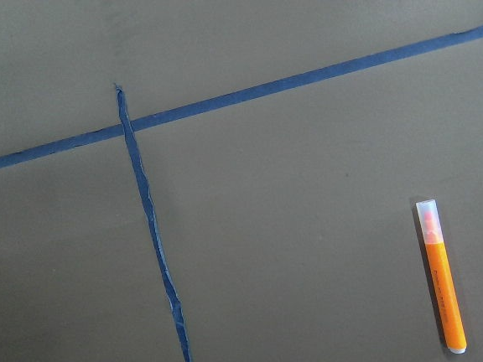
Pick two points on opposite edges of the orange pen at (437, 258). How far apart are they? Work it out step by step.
Physical size ~ 13.2 cm
Edges: (425, 201), (458, 353)
Size in the image = sqrt((458 - 425)**2 + (353 - 201)**2) = 156 px
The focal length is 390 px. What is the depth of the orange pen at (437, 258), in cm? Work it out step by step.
Distance from the camera = focal length * physical size / size in the image = 390 * 13.2 / 156 = 33.0 cm
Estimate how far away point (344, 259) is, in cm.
34.1
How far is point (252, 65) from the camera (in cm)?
33.7
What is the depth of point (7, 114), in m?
0.346
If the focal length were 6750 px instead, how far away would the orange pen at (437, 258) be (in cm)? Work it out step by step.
Distance from the camera = focal length * physical size / size in the image = 6750 * 13.2 / 156 = 571.2 cm
